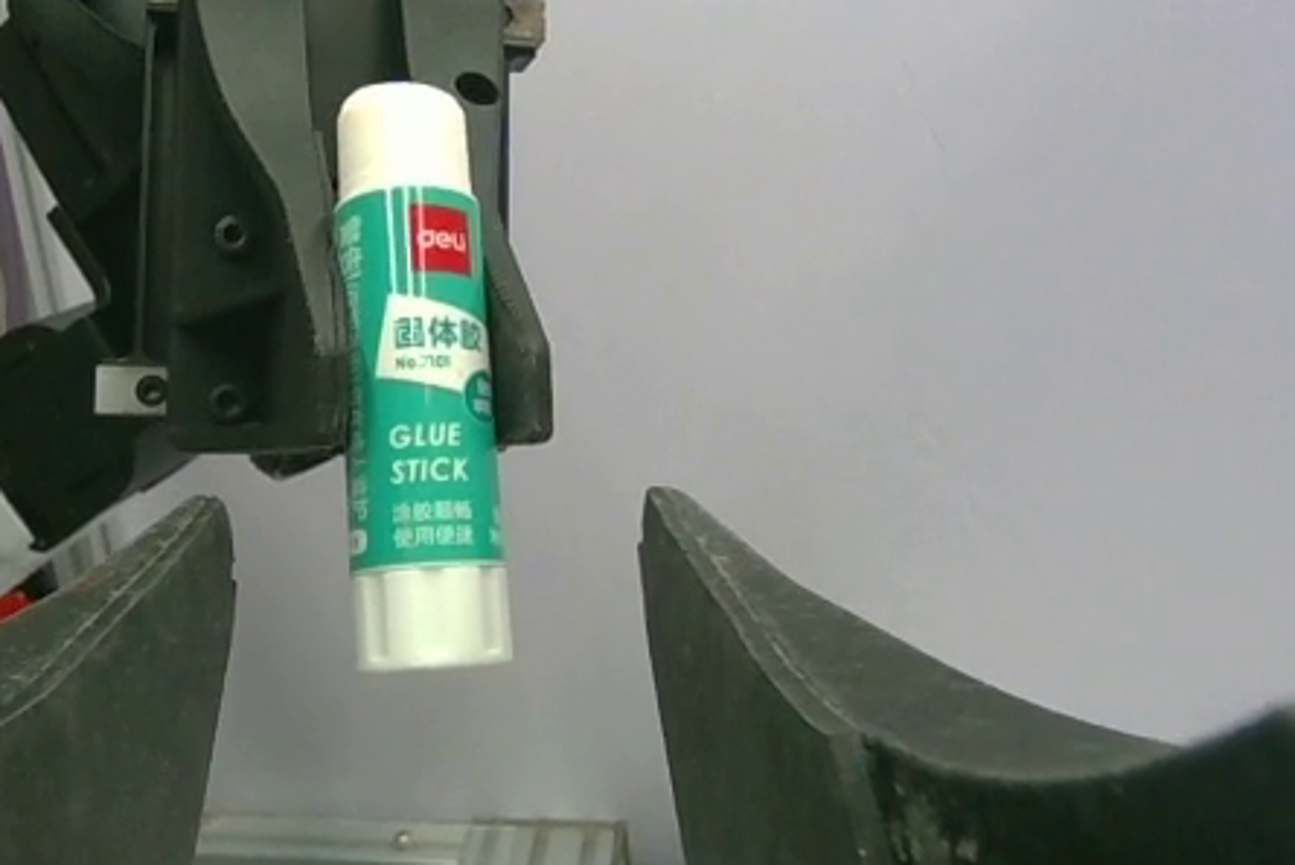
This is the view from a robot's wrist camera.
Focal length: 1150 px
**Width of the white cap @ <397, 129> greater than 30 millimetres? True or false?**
False

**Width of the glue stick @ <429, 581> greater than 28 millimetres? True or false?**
False

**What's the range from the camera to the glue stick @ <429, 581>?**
Approximately 0.131 metres

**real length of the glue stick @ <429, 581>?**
Approximately 0.075 metres

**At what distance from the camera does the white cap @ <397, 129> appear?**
Approximately 0.148 metres

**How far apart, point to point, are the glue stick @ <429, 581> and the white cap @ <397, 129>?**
Approximately 0.058 metres

